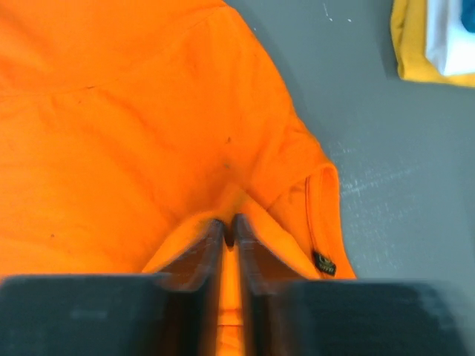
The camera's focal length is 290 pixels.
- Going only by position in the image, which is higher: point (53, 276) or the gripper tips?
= the gripper tips
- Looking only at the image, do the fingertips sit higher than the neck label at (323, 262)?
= yes
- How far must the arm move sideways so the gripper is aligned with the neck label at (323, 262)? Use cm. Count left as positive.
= -6.9
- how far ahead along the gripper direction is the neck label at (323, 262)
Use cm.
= 1.3
